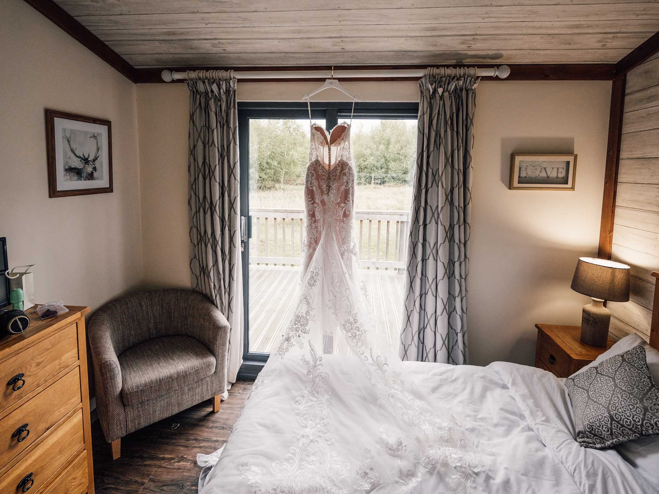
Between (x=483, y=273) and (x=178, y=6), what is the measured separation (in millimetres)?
2717

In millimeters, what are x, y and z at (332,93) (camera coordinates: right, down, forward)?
(25, -1166, 3022)

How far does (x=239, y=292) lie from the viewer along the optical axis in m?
3.21

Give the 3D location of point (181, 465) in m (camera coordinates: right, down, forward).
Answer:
(-0.88, 1.29, 2.36)

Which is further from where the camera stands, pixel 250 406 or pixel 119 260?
pixel 119 260

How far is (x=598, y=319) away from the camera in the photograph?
8.26ft

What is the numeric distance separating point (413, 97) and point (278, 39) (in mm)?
1045

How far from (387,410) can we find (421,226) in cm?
144

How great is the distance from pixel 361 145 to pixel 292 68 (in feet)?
2.56

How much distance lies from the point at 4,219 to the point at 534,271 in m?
3.40

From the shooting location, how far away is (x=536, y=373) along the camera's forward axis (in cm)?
214

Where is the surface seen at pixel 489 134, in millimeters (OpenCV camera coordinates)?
(1173, -825, 2922)

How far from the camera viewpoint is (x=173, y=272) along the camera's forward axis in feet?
10.9

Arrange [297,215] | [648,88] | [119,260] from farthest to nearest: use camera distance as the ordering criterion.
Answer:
1. [297,215]
2. [119,260]
3. [648,88]

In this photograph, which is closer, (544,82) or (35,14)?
(35,14)

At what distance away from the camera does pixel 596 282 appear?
2.49 metres

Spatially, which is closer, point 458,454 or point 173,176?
point 458,454

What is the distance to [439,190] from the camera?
2877 mm

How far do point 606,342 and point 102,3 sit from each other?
12.1 feet

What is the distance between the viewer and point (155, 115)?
3.19 m

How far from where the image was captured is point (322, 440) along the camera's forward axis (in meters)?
1.67

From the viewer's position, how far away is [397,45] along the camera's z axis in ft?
8.66

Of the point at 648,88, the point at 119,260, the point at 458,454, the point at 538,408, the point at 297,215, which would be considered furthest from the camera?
the point at 297,215
